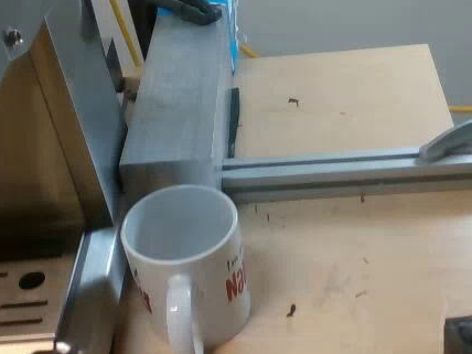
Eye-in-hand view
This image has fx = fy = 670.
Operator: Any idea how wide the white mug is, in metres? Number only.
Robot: 0.073
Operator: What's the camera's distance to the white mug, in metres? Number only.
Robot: 0.503
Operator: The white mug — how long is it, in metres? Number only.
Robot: 0.120
